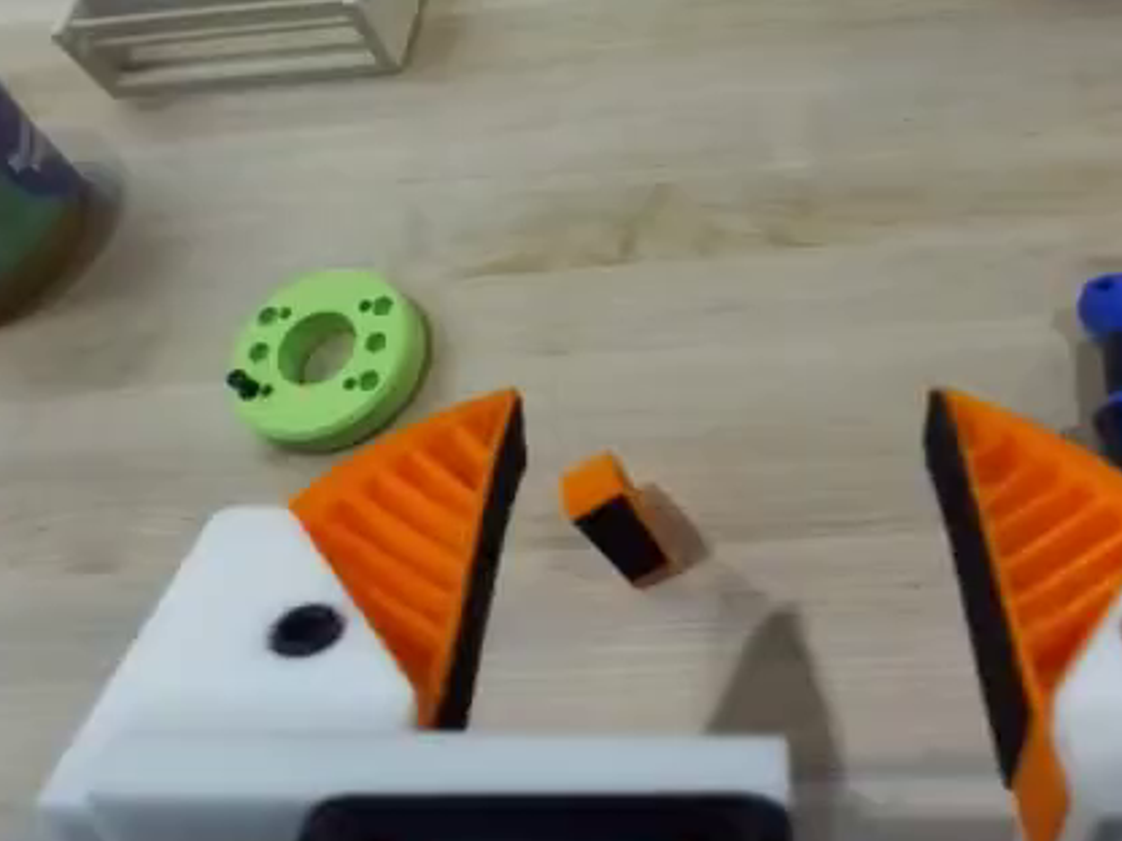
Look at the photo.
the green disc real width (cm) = 8.5
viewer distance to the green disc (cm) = 43.2
